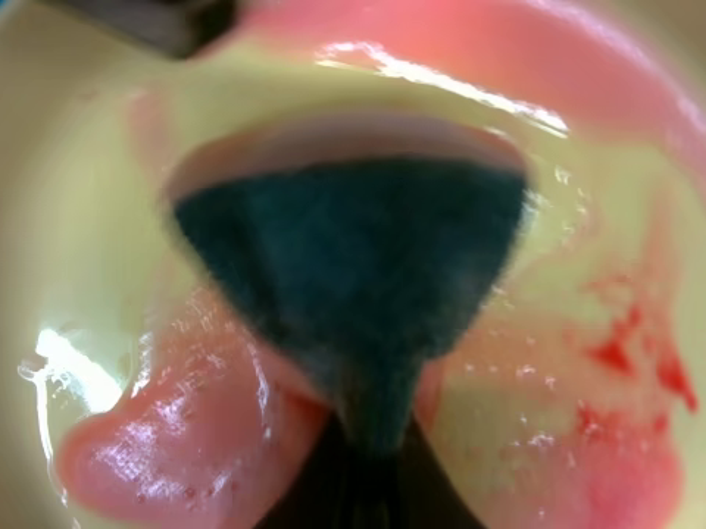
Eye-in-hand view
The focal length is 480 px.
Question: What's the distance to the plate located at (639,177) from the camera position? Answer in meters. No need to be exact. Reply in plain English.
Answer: The plate located at (639,177) lies at roughly 0.10 m from the camera.

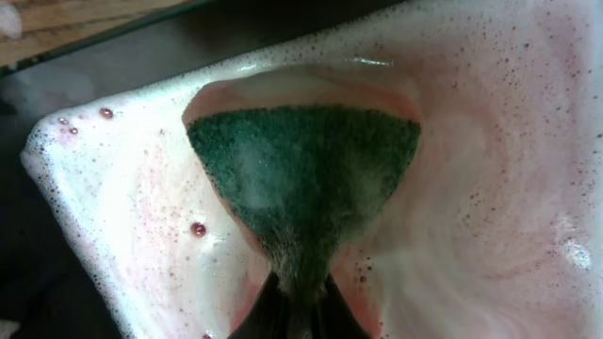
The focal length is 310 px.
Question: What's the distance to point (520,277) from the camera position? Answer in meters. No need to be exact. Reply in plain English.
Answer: Point (520,277) lies at roughly 0.10 m from the camera.

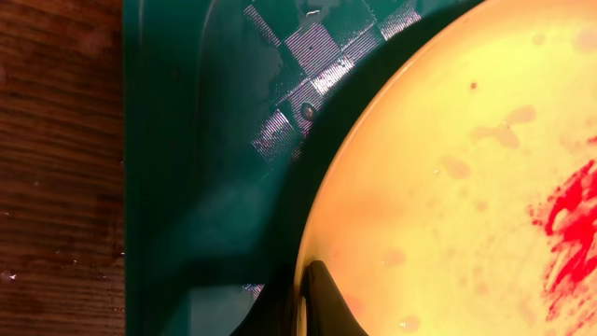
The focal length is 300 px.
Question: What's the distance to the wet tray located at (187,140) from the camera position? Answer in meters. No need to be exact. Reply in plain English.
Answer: The wet tray located at (187,140) lies at roughly 0.09 m from the camera.

